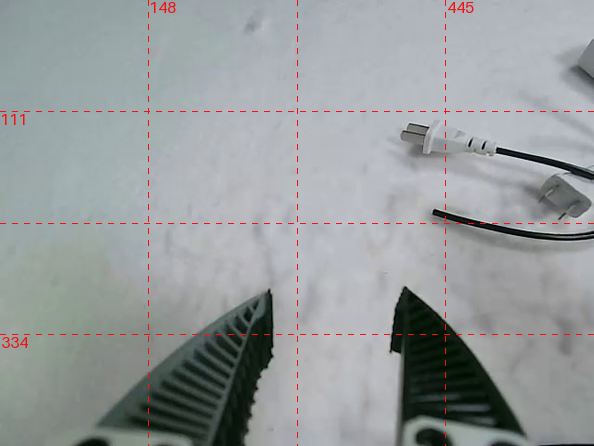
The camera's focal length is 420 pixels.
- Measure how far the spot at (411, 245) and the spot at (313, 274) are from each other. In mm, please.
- Best guess: 54 mm.
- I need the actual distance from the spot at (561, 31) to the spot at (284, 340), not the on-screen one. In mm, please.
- About 291 mm apart.
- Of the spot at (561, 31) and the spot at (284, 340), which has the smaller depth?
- The spot at (284, 340) is closer.
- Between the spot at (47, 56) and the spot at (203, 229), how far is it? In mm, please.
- approx 224 mm
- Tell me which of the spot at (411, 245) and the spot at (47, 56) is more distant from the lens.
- Probably the spot at (47, 56).
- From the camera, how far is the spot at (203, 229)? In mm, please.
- Looks like 238 mm.
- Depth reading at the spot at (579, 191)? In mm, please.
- About 211 mm.
